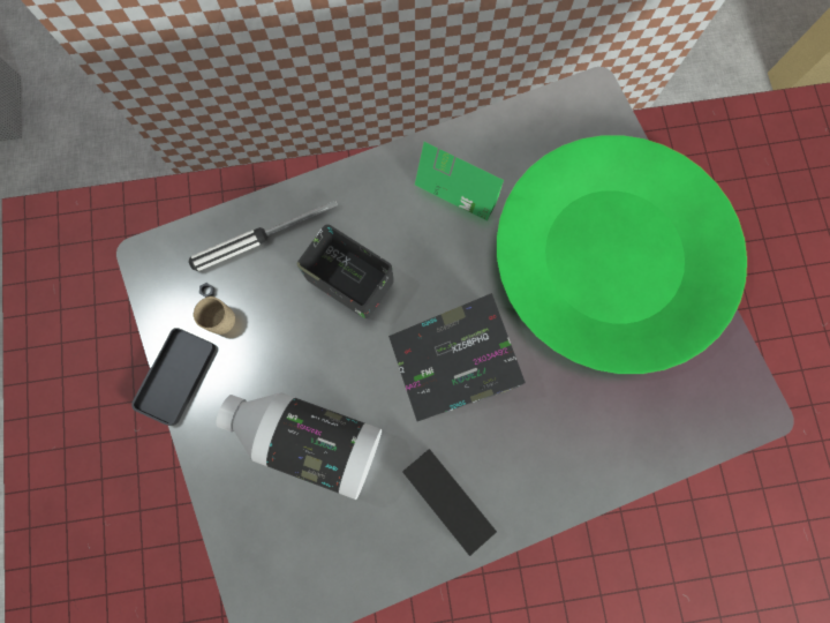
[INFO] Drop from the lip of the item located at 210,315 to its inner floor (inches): 0.9
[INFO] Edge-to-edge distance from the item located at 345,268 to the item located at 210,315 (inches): 3.0
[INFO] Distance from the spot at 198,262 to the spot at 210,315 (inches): 2.0
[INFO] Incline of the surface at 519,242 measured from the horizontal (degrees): 24
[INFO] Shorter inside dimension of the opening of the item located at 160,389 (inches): 1.6
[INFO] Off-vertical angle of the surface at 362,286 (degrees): 90
